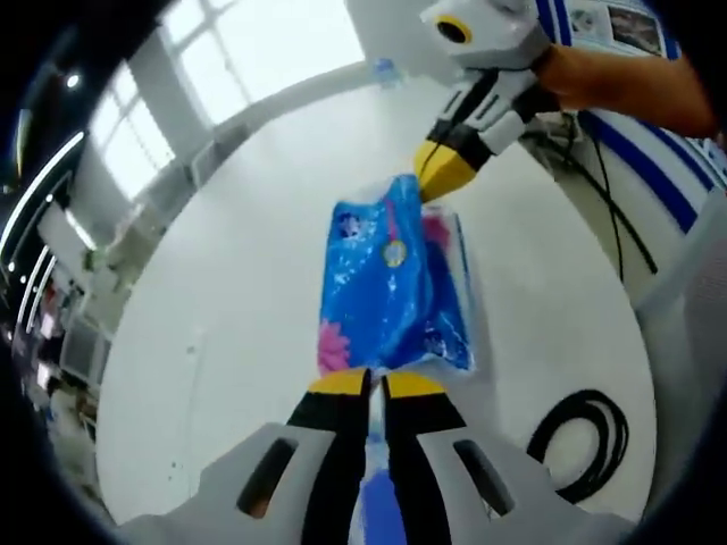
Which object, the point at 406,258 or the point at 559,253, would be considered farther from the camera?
the point at 559,253

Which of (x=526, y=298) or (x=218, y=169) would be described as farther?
(x=218, y=169)

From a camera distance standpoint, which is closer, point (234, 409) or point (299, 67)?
point (234, 409)

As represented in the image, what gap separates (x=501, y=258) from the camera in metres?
0.24

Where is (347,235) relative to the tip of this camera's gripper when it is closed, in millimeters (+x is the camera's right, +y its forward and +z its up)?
(-16, 48, 73)

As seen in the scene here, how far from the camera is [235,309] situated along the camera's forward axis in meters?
0.31

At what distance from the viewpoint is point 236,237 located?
1.423 feet

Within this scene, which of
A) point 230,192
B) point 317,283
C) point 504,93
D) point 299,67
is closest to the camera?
point 504,93

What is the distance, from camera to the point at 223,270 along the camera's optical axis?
0.38 m

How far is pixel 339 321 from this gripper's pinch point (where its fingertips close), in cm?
3.0

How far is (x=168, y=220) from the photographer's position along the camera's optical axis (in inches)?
60.37

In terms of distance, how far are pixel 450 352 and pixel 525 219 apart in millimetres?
234

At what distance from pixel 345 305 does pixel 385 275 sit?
0.03 meters

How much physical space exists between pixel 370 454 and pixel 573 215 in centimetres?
37.2

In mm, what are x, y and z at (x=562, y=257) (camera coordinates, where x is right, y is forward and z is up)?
(221, 218, 12)

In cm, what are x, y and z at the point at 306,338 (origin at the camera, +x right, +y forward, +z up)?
(-7.4, 24.9, -7.9)

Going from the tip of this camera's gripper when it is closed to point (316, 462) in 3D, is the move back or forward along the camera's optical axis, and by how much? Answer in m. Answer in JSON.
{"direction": "back", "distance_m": 0.079}

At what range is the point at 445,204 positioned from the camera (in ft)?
1.05

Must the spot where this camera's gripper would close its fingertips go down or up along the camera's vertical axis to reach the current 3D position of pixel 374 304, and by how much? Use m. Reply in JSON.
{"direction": "up", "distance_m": 0.029}

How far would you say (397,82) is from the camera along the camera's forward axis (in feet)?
3.27

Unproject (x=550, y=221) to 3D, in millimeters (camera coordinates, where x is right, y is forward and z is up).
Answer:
(233, 252, 60)

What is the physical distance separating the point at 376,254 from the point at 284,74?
2274mm

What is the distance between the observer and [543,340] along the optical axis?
0.579 ft

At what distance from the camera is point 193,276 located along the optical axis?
404mm

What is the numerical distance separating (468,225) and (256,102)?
7.767 feet

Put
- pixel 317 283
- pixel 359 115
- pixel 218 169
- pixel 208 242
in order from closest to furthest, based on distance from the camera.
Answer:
1. pixel 317 283
2. pixel 208 242
3. pixel 359 115
4. pixel 218 169

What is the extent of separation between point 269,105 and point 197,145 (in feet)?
3.33
